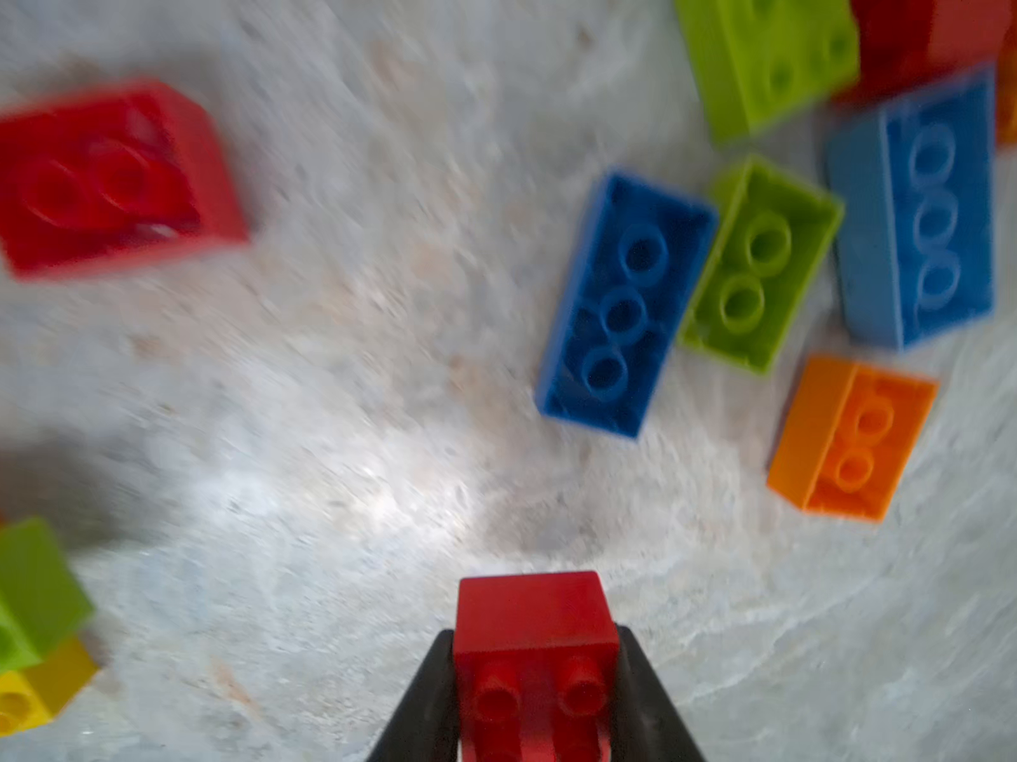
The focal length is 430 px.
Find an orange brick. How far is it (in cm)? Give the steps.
Location: (861, 408)
Edge pixels: (826, 513), (874, 367)
Size in pixels = √((874 - 826)² + (513 - 367)²) = 154 px
Actual size ≈ 4.8 cm
Depth = focal length × actual size / size in pixels = 430 × 4.8 / 154 = 13.4 cm
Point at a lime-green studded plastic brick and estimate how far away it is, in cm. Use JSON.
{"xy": [772, 202], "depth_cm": 12.1}
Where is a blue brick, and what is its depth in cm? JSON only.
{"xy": [645, 233], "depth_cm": 11.8}
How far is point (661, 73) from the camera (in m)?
0.126
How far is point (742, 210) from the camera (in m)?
0.121
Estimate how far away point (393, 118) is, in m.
0.122
